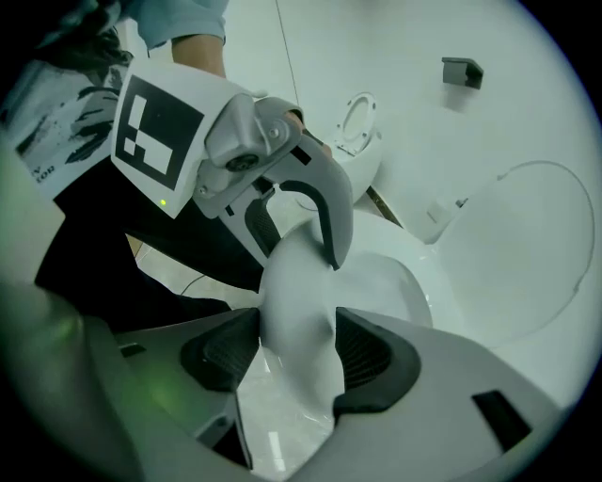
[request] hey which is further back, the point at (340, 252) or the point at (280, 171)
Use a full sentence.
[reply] Of the point at (340, 252) and the point at (280, 171), the more remote from the camera is the point at (340, 252).
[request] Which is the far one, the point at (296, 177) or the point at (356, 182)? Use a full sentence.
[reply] Of the pair the point at (296, 177) and the point at (356, 182), the one farther out is the point at (356, 182).
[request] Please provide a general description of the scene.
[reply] A wrist-level fisheye view shows a gripper's dark-tipped jaws in the foreground, near a smooth white object. A person holds a second grey gripper bearing a black-and-white square marker. White toilet fixtures and a small grey fitting mounted on a pale wall are also visible.
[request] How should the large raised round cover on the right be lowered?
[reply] Slowly and gently, without dropping it.
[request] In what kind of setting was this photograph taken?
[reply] The photograph was taken in a bathroom or toilet area with pale walls.
